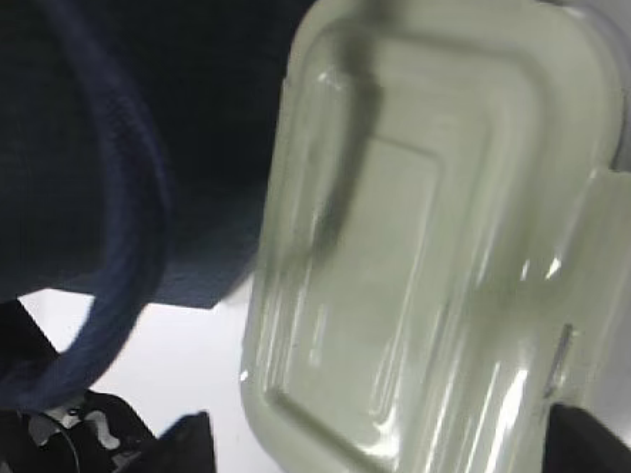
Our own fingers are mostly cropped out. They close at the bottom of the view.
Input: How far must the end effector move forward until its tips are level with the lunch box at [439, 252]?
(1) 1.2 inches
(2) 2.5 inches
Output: (2) 2.5 inches
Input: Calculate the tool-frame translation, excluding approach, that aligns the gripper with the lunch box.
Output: 0.7 inches right, 0.6 inches up.
